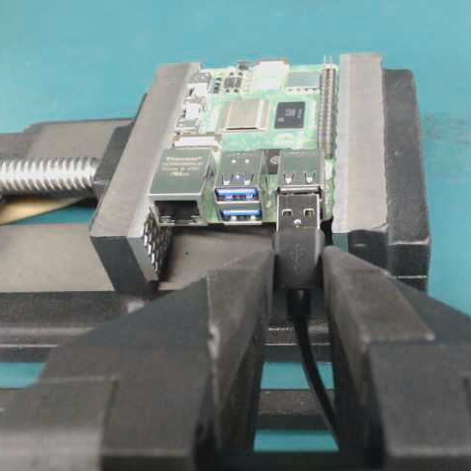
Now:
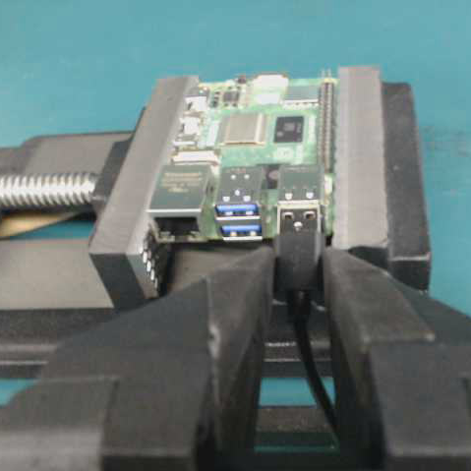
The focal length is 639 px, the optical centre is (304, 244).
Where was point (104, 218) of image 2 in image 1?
[105, 202]
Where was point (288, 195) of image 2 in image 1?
[288, 179]
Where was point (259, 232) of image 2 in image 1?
[258, 216]
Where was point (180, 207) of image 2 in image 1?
[180, 191]
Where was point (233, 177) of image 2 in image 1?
[234, 162]
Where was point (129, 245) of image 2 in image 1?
[130, 228]
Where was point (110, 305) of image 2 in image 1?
[111, 288]
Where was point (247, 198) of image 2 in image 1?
[247, 182]
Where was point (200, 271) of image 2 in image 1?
[200, 257]
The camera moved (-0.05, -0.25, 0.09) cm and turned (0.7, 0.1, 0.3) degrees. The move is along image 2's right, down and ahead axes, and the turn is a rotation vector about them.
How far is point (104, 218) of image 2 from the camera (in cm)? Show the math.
In image 1: (105, 202)
Lens distortion: small
With the camera's turn undone = (105, 202) rotated by (-0.7, -0.1, -0.3) degrees = (104, 211)
Disparity in y = 211 - 218 = -7 px, too small to triangulate
Depth ≈ 20.3 cm
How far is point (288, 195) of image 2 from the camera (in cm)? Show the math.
In image 1: (288, 179)
Lens distortion: small
With the camera's turn undone = (288, 179) rotated by (-0.7, -0.1, -0.3) degrees = (287, 187)
Disparity in y = 187 - 195 = -8 px, too small to triangulate
Depth ≈ 18.4 cm
